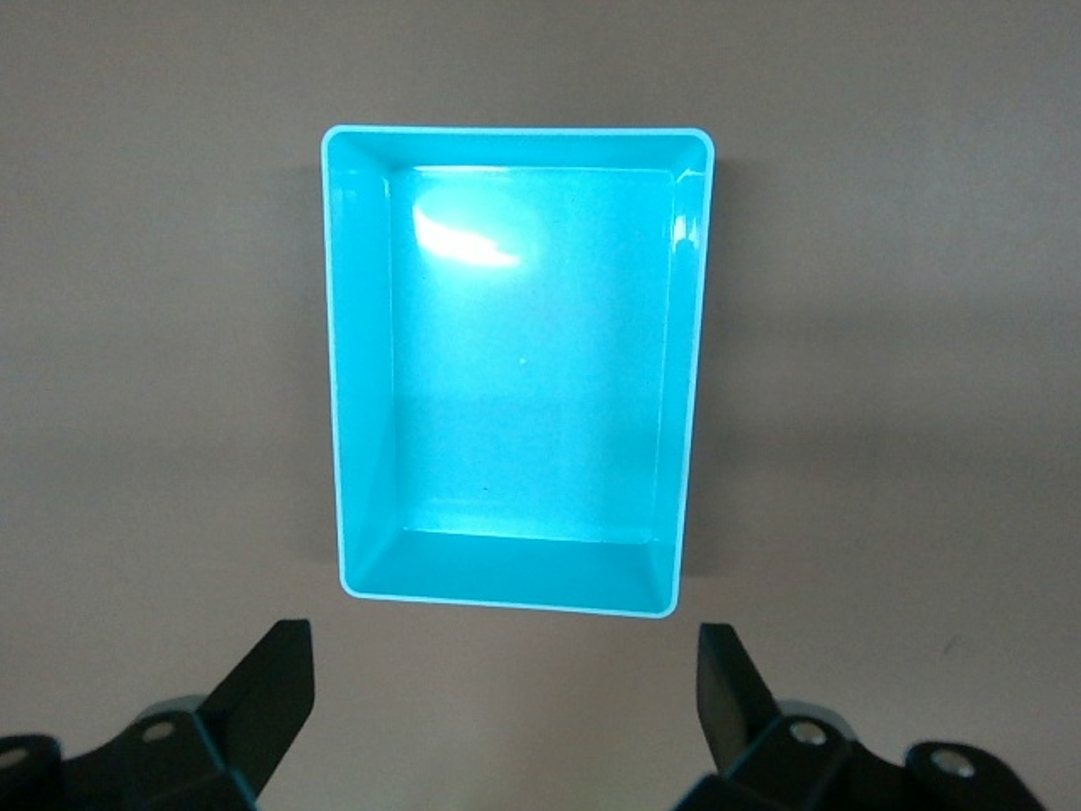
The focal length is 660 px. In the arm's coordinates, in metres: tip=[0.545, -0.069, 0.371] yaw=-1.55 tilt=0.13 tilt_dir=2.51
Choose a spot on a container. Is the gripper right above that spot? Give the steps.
Container: at (516, 271)
Going straight down, the gripper lands at: (568, 402)
Gap right in the image ≈ -0.039 m
Gap up in the image ≈ 0.105 m
Image right, in the arm's axes = (cos(yaw), sin(yaw)) = (cos(-1.55), sin(-1.55)) = (0.021, -1.000)
Image up, in the arm's axes = (-sin(yaw), cos(yaw)) = (1.000, 0.021)
Move = gap right × image right + gap up × image up = -0.039 × (0.021, -1.000) + 0.105 × (1.000, 0.021) = (0.104, 0.041) m
New position = tip + move = (0.545, -0.069) + (0.104, 0.041) = (0.649, -0.028) m
Distance to move = √(0.104² + 0.041²) = 0.112 m
Lined up (within 0.02 m)? 0.112 ≥ 0.02, so no
